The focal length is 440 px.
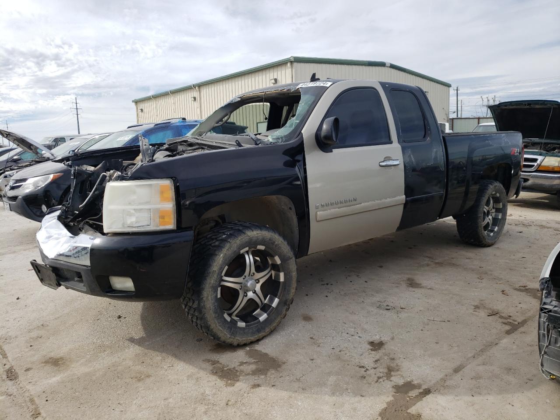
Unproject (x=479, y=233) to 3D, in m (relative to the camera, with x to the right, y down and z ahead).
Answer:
(2.33, 0.27, 5.16)

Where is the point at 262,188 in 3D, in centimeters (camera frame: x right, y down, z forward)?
(-12, -15, 304)

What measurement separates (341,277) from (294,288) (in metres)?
1.32

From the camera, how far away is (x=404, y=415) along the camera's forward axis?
2.23 metres

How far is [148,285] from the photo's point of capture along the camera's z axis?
8.70 feet

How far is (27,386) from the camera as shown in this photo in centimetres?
261

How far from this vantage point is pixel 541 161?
8.20 m

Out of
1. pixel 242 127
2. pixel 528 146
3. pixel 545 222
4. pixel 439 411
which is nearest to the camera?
pixel 439 411

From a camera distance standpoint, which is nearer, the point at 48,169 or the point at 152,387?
the point at 152,387

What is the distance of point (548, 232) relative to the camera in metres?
6.21

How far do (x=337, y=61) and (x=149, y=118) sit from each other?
1419 centimetres

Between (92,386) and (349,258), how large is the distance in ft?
10.3

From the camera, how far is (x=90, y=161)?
450cm

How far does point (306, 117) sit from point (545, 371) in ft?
7.41

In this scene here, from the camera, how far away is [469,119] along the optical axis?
27984mm

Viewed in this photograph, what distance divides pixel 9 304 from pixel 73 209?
120 cm

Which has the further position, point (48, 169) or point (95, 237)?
point (48, 169)

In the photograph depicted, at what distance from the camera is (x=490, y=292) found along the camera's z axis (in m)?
3.92

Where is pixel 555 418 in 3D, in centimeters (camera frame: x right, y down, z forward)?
(137, 103, 219)

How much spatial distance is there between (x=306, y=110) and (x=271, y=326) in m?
1.69

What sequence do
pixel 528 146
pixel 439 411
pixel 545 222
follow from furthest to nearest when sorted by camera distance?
1. pixel 528 146
2. pixel 545 222
3. pixel 439 411

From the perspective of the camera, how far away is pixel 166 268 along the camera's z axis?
263 cm

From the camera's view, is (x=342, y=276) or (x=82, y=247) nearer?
(x=82, y=247)
